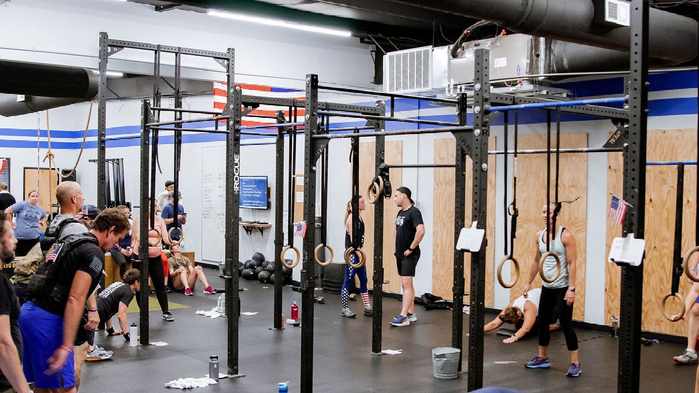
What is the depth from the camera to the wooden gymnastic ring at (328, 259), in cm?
581.8
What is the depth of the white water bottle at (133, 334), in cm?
698.4
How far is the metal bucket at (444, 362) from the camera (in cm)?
595.3
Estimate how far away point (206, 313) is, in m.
8.766
